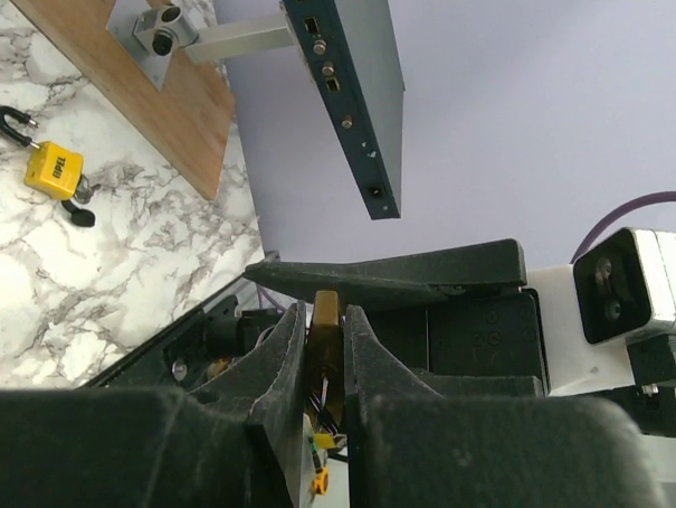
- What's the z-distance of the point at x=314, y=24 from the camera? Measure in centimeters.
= 37.0
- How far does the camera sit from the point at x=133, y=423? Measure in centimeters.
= 3.3
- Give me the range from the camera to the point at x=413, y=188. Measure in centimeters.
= 82.7
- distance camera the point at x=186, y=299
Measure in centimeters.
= 63.9
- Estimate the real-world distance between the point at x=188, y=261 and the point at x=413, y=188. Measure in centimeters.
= 42.7
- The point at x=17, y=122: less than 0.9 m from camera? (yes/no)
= Yes.
